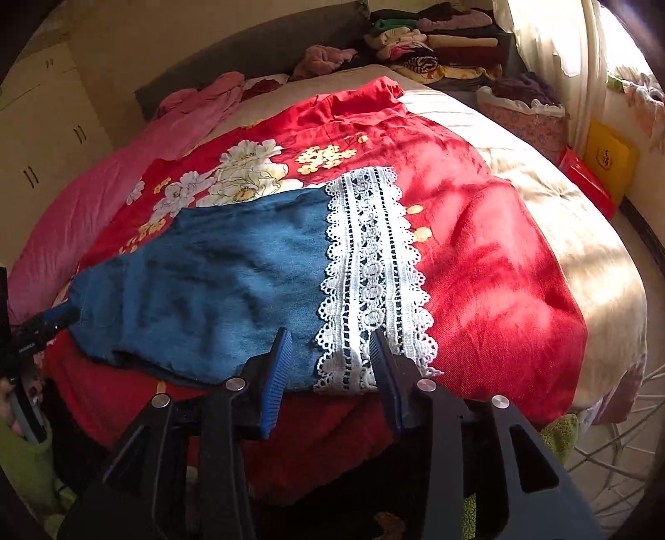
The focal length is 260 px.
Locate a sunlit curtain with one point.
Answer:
[552, 54]

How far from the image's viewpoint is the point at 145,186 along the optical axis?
1.992 feet

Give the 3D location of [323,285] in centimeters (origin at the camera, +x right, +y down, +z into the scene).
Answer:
(-0.5, 1.0, 19.2)

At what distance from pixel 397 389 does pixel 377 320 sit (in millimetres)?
80

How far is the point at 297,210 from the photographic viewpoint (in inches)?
10.05

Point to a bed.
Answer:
(589,266)

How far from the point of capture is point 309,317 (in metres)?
0.18

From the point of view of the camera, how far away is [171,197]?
1.378ft

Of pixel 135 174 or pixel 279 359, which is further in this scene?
pixel 135 174

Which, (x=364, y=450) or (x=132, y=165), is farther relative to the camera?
(x=132, y=165)

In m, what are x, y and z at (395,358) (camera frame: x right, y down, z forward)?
(0.026, 0.034, 0.094)

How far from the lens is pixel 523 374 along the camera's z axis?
105 millimetres

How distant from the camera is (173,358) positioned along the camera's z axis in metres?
0.19

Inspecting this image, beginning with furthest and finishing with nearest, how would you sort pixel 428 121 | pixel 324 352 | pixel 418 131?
pixel 428 121 → pixel 418 131 → pixel 324 352

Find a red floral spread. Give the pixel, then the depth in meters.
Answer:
[490, 266], 0.165 meters

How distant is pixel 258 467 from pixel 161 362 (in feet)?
0.42

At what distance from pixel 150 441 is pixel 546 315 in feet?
0.72

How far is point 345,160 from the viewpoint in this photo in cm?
34.1

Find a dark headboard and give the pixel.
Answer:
(249, 54)

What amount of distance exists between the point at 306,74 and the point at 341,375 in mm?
1869

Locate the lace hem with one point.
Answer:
(369, 274)

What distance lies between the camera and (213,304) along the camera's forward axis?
8.45 inches
